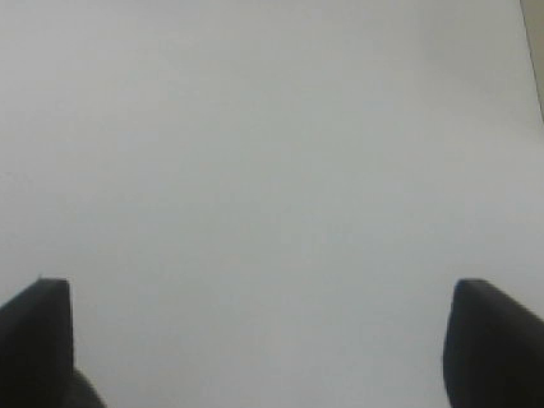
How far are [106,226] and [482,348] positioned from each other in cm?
26.7

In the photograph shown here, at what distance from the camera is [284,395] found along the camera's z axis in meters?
0.308

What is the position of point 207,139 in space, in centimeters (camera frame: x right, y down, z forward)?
(-3.8, -3.8, 37.8)

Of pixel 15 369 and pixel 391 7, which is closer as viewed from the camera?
pixel 15 369

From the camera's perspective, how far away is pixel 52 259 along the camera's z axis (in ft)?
1.094

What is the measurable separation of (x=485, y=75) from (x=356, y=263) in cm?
16.7

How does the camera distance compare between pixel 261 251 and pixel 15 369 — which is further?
pixel 261 251

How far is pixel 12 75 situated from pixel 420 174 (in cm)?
25.6

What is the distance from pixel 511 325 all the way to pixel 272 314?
23.4cm

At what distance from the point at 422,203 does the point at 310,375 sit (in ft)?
0.388

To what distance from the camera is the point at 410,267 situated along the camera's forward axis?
34.5 cm

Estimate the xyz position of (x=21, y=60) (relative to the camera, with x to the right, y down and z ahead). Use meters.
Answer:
(-0.158, -0.091, 0.397)

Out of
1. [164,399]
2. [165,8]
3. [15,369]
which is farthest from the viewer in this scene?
[165,8]

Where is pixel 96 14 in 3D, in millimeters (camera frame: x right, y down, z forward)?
(-118, -128, 423)

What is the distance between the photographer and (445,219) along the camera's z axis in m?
0.361

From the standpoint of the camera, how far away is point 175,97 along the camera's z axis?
0.392m

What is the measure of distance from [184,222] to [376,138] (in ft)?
0.417

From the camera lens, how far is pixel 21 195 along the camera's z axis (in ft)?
1.149

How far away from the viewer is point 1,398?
89mm

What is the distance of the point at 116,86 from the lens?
0.393 metres

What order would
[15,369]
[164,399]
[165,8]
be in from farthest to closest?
[165,8] → [164,399] → [15,369]

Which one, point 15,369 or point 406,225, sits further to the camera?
point 406,225

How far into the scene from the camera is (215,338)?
0.319 m
